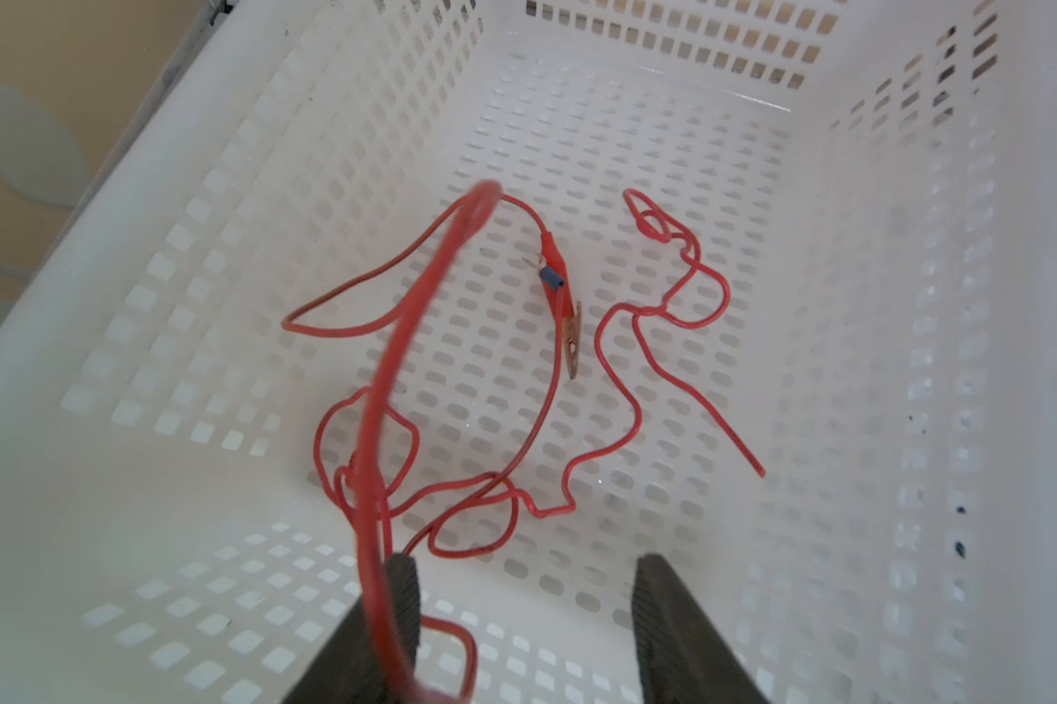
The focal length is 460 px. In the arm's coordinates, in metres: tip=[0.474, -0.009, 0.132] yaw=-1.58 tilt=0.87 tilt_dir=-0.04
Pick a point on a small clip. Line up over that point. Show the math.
Small clip: at (565, 308)
Spot straight below the gripper: (514, 556)
Error right in the picture ≈ 0.023 m
Error up in the picture ≈ 0.102 m
Picture right, in the arm's axes = (cos(yaw), sin(yaw)) = (cos(-1.58), sin(-1.58)) = (-0.009, -1.000)
Picture up, in the arm's axes = (-sin(yaw), cos(yaw)) = (1.000, -0.009)
Move = error right × picture right + error up × picture up = 0.023 × (-0.009, -1.000) + 0.102 × (1.000, -0.009) = (0.102, -0.024) m
New position = tip + move = (0.474, -0.009) + (0.102, -0.024) = (0.576, -0.033) m
Distance to move = √(0.102² + (-0.024)²) = 0.105 m
Lined up to begin with (within 0.02 m)? 0.105 ≥ 0.02, so no
